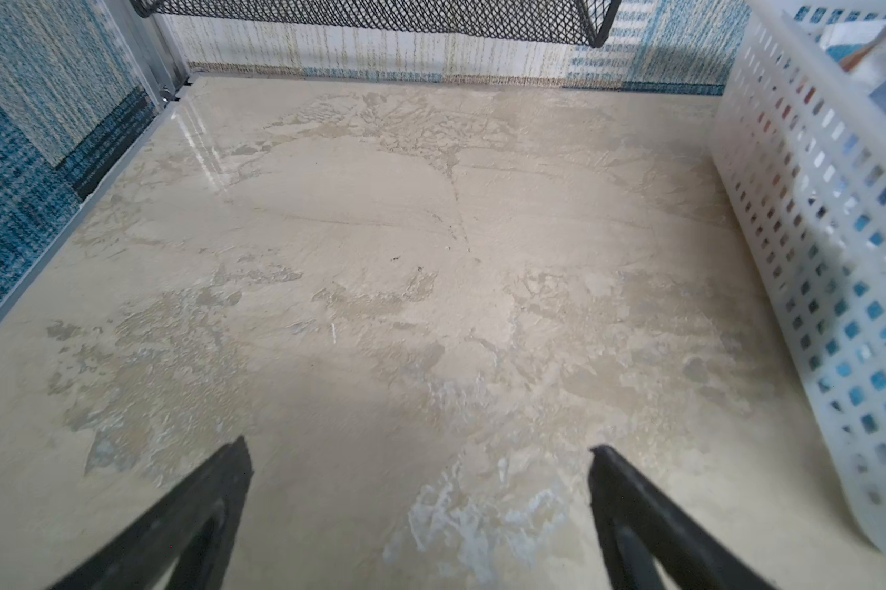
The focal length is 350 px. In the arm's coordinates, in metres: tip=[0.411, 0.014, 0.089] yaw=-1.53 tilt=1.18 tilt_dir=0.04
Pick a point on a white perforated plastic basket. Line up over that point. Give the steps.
White perforated plastic basket: at (833, 185)
Where the gripper would land: (412, 513)
Offset right in the image ≈ 0.195 m
Offset up in the image ≈ 0.108 m
Image right, in the arm's axes = (cos(yaw), sin(yaw)) = (cos(-1.53), sin(-1.53)) = (0.041, -0.999)
Image up, in the arm's axes = (-sin(yaw), cos(yaw)) = (0.999, 0.041)
Move = offset right * image right + offset up * image up = 0.195 * (0.041, -0.999) + 0.108 * (0.999, 0.041) = (0.116, -0.190) m
New position = tip + move = (0.411, 0.014) + (0.116, -0.190) = (0.527, -0.176) m
Distance to move = sqrt(0.116^2 + (-0.190)^2) = 0.223 m
Already lined up (within 0.02 m)? 0.223 >= 0.02, so no
